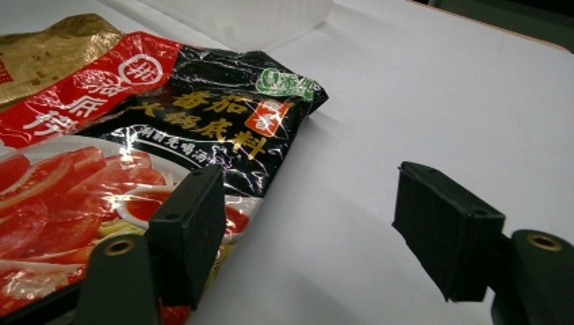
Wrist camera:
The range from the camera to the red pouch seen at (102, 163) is 4.8 in.
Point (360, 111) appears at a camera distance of 8.7 in.
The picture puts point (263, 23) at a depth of 9.5 in.
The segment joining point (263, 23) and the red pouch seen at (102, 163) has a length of 6.9 in.
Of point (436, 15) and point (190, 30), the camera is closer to point (190, 30).
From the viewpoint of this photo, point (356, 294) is 5.1 in away.
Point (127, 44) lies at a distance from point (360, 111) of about 6.7 in.
